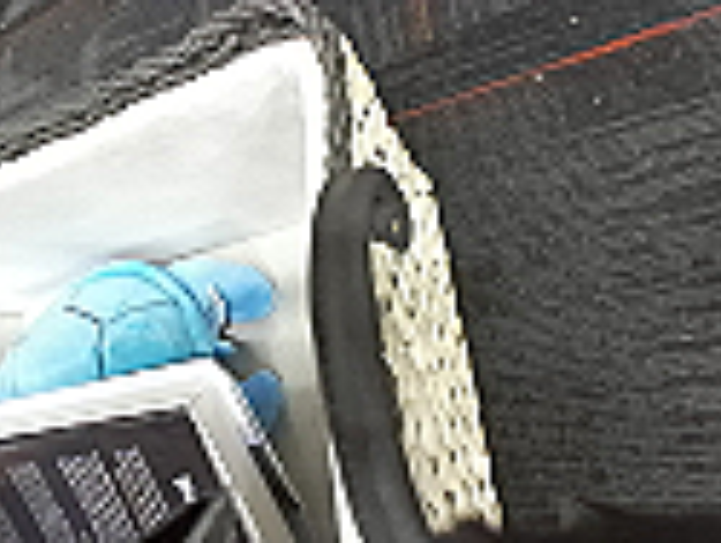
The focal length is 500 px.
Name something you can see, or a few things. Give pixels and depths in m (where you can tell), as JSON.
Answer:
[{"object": "blue plush toy", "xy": [129, 326], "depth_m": 0.290}, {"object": "basket", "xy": [423, 361]}, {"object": "dark panel", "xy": [54, 482], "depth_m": 0.232}]

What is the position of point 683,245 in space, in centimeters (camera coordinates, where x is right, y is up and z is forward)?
(16.9, 1.4, 28.3)

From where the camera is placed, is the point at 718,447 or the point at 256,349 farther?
the point at 256,349

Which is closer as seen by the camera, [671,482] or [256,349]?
[671,482]

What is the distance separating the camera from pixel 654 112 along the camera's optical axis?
305mm

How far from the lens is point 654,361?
275 mm

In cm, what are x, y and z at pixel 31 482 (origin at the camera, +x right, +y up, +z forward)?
(-16.5, -10.6, 23.6)

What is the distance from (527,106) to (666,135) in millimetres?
78

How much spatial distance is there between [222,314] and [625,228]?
0.792 ft

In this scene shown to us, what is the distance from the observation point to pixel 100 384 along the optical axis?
242mm

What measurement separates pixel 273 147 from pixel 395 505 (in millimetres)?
193

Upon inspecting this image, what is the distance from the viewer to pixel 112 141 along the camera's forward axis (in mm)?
231

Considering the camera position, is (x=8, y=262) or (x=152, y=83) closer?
(x=152, y=83)

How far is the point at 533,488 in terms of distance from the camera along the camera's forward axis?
0.279 metres

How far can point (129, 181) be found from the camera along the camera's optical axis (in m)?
0.267

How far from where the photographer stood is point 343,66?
0.602 ft

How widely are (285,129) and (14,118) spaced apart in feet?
1.599

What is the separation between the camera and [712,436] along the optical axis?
0.850 feet
